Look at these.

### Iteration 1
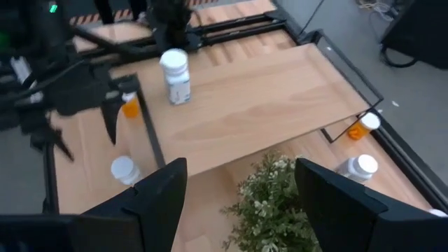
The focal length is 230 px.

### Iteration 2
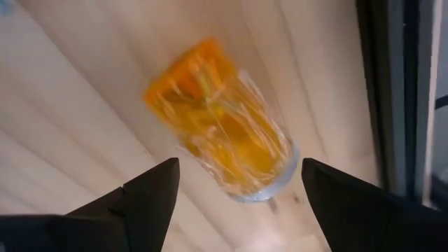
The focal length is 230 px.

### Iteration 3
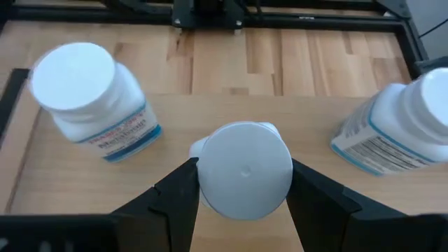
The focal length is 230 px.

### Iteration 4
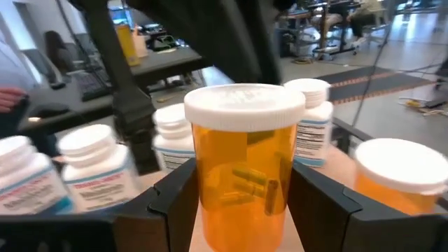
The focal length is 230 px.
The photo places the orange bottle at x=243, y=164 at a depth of 0.081m.
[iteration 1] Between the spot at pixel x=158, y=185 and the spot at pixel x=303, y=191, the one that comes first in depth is the spot at pixel x=158, y=185.
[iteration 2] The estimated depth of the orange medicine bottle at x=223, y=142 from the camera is 0.118m.
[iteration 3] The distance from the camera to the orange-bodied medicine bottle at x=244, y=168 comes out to 0.091m.
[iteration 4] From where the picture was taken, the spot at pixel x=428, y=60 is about 3.191m away.
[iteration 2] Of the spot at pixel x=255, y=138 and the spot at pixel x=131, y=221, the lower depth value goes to the spot at pixel x=131, y=221.
